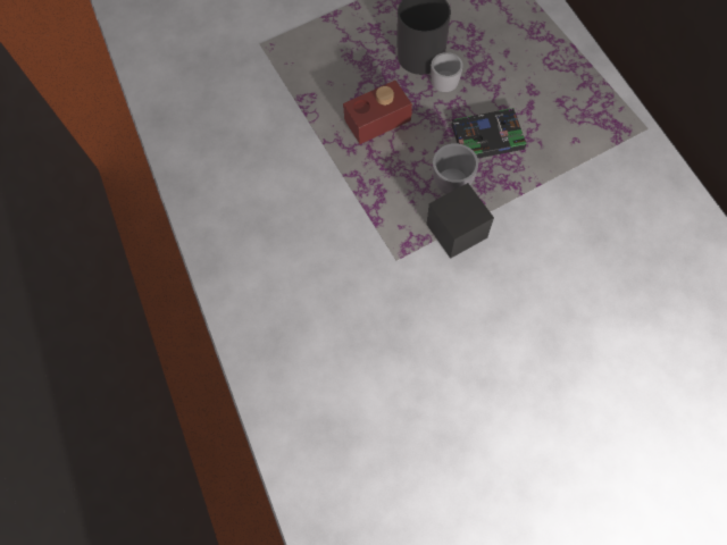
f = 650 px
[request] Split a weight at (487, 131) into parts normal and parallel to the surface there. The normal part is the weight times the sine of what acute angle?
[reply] 89 deg
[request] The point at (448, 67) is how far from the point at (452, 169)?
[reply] 137 millimetres
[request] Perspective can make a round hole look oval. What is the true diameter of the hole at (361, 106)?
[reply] 19 millimetres
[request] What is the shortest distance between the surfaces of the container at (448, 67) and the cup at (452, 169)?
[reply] 95 millimetres
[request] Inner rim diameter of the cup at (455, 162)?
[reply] 42 millimetres
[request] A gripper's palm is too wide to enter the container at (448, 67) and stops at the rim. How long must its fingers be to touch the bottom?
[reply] 26 millimetres
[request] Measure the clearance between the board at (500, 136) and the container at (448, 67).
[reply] 44 millimetres
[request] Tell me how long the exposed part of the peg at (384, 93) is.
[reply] 8 millimetres
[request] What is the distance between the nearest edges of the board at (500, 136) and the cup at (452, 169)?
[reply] 8 millimetres
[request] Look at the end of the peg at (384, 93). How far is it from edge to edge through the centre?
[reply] 19 millimetres
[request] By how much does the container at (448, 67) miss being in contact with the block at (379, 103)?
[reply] 44 millimetres
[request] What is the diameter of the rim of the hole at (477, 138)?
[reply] 11 millimetres
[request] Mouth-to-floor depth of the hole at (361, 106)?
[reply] 5 millimetres
